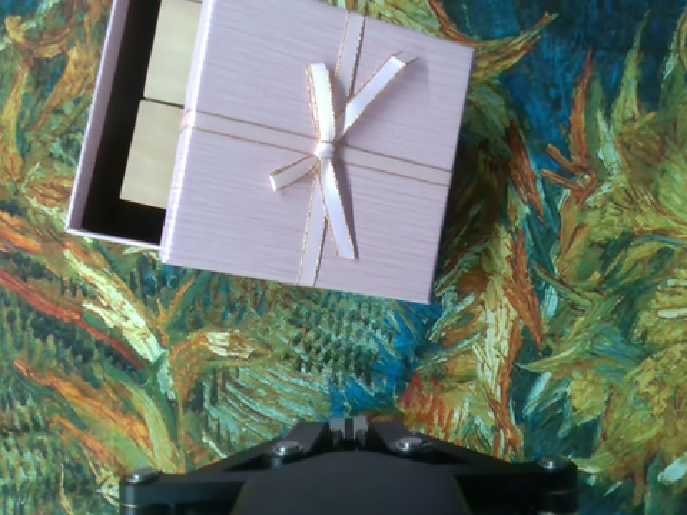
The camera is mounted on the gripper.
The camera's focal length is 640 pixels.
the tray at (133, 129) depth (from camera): 37 cm.
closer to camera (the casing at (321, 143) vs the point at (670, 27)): The casing at (321, 143).
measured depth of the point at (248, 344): 43 cm.
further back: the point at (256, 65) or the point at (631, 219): The point at (631, 219).
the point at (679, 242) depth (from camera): 42 cm.
